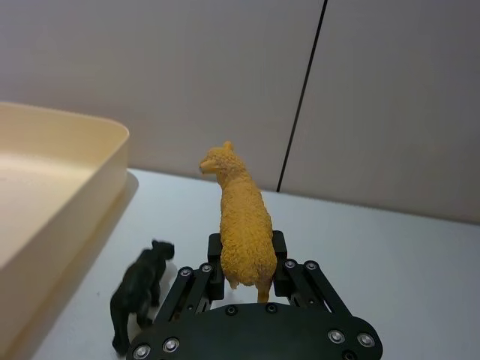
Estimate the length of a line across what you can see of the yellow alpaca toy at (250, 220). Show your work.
Real size ≈ 2.9 cm
Edge pixels: (219, 227), (270, 216)
Size in the image = sqrt((270 - 219)^2 + (227 - 216)^2) = 52 px
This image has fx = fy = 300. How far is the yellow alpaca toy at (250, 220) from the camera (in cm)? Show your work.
Depth = focal length * real size / size in the image = 300 * 2.9 / 52 = 16.7 cm
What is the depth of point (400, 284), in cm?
31.4
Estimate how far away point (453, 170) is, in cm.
41.6
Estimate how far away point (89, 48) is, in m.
0.360
